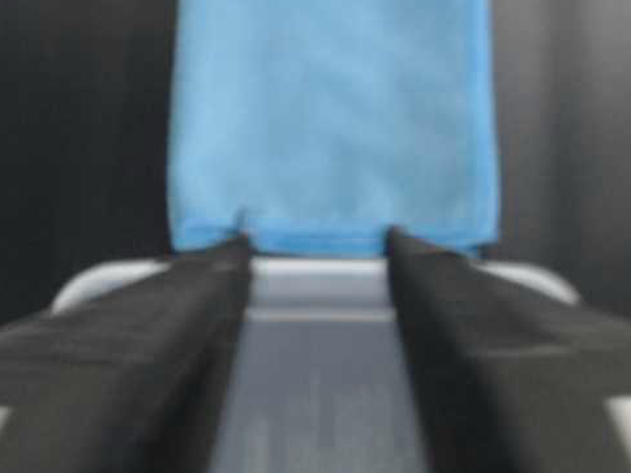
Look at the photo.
distance from camera to the surface at x=314, y=345	35.7 centimeters
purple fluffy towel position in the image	not found
the towel at x=331, y=100 depth (from camera)	39.8 centimeters
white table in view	no
